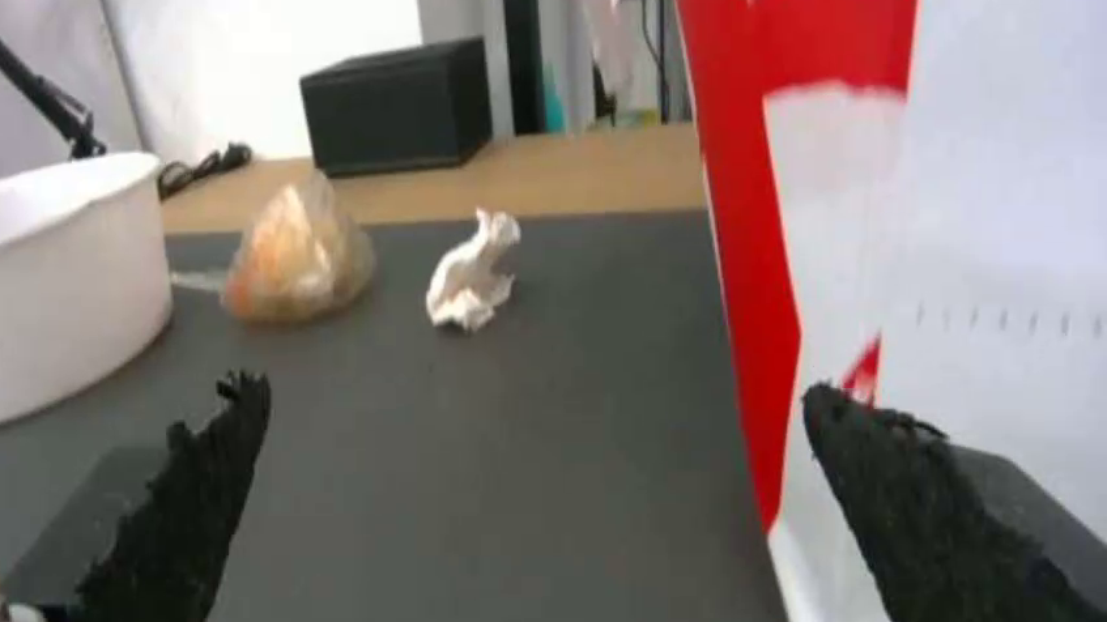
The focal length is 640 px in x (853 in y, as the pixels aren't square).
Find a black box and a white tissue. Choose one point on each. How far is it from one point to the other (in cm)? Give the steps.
Black box: pixel (408, 109), depth ≈ 74.2 cm
White tissue: pixel (468, 292), depth ≈ 42.4 cm
Gap across the image ≈ 21.5 cm
Depth gap = 74.2 - 42.4 = 31.8 cm
Total distance = sqrt(gap across the image^2 + depth gap^2) = sqrt(21.5^2 + 31.8^2) = 38.4 cm
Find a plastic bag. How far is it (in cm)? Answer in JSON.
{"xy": [303, 263], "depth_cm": 45.6}
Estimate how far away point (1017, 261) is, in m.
0.137
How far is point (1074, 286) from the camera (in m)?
0.133
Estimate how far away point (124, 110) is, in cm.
104.6
